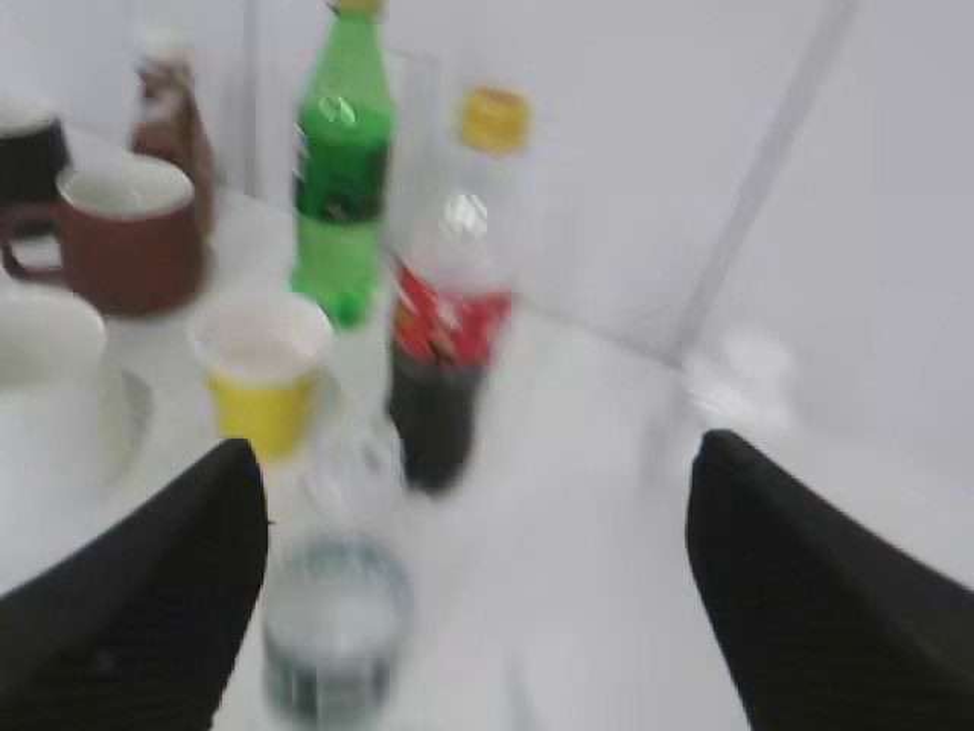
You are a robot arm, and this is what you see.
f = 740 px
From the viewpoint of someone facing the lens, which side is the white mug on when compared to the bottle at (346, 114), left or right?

right

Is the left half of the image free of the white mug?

no

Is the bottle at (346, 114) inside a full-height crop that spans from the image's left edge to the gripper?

yes

